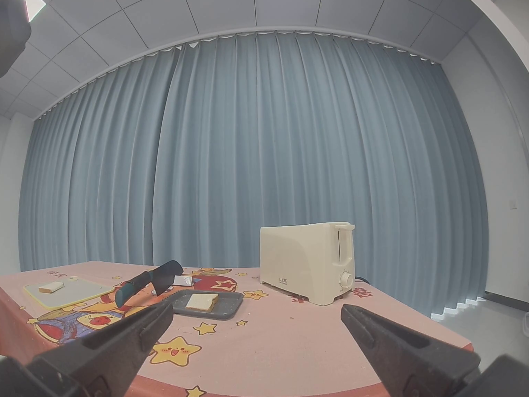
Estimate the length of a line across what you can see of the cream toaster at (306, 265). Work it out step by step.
Physical span ≈ 14.9 cm
Endpoints: (306, 224), (307, 297)
Span in the image = √((307 - 306)² + (297 - 224)²) = 73 px
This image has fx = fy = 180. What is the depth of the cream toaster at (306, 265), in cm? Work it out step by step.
Distance from the camera = focal length × physical span / span in the image = 180 × 14.9 / 73 = 36.7 cm
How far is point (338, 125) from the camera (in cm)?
120.9
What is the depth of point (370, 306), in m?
0.286
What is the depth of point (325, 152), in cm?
122.2
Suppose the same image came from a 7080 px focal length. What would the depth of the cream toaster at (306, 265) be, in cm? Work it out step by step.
Distance from the camera = focal length × physical span / span in the image = 7080 × 14.9 / 73 = 1445.1 cm
